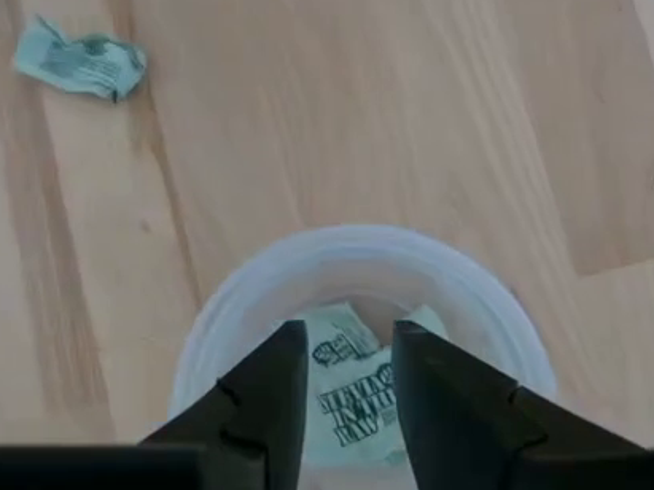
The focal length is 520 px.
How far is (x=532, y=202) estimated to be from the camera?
0.638 ft

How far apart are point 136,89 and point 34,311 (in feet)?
0.327

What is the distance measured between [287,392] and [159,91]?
0.555ft

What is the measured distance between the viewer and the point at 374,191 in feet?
0.651

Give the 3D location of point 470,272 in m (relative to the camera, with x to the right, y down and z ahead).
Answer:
(0.040, 0.008, 0.146)

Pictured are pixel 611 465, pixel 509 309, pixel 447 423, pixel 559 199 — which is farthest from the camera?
pixel 559 199

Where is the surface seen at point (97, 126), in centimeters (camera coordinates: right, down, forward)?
(-9.4, -4.9, 20.7)

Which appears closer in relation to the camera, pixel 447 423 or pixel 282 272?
pixel 447 423

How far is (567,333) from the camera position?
191 millimetres

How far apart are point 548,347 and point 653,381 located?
0.037m

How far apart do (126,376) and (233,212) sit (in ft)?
0.255

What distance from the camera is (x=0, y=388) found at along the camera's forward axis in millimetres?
202

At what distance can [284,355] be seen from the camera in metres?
0.085

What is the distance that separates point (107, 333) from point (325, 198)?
102 mm

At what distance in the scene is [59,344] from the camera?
0.662 feet

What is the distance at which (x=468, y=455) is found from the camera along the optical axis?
0.070 metres

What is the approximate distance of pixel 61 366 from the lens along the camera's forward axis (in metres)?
0.201

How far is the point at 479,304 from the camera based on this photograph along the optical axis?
0.482 ft

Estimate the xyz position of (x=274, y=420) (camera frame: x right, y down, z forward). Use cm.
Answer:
(-0.7, 2.2, 6.4)

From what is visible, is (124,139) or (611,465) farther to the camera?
(124,139)

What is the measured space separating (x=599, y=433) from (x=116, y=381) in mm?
182

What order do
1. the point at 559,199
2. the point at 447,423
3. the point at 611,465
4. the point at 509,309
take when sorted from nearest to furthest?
the point at 611,465 → the point at 447,423 → the point at 509,309 → the point at 559,199
